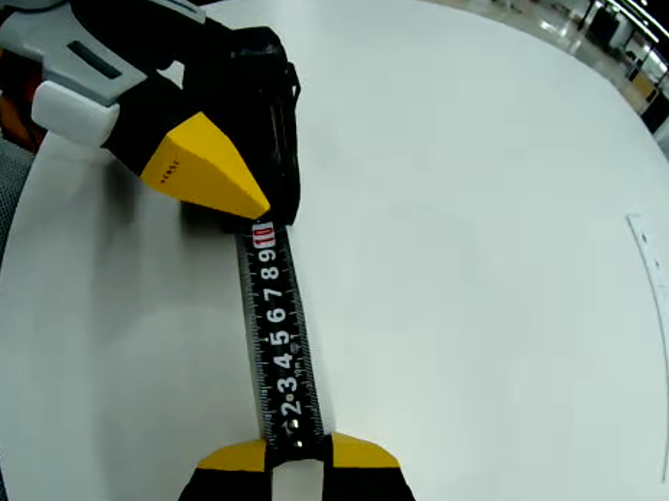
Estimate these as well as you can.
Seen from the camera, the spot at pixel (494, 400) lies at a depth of 130 mm.
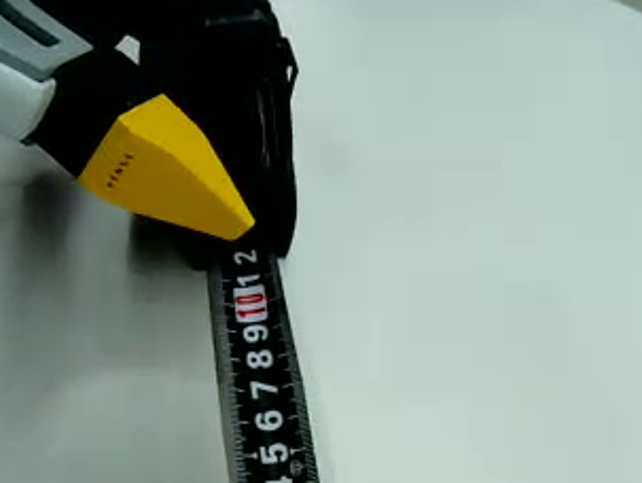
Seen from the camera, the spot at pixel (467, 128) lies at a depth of 216 mm.
